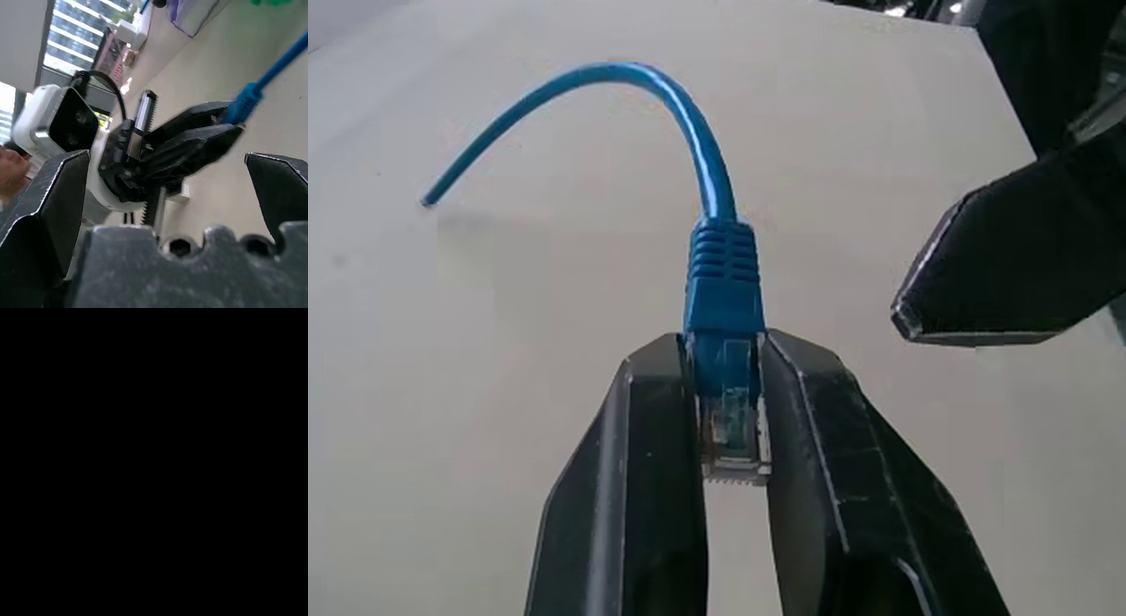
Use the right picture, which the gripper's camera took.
The surface at 525,281 is how far from the camera?
[A] 44.8 cm
[B] 23.5 cm
[C] 85.6 cm
[D] 12.3 cm
B
Camera-wise, the surface at 694,505 or the surface at 981,296, which is closer?
[A] the surface at 694,505
[B] the surface at 981,296
A
I'm trying to tell which is farther from the camera, the surface at 501,31 or the surface at 891,464.
[A] the surface at 891,464
[B] the surface at 501,31
B
checking depth order, the surface at 393,55 or the surface at 659,364 nearer the camera?
[A] the surface at 659,364
[B] the surface at 393,55
A
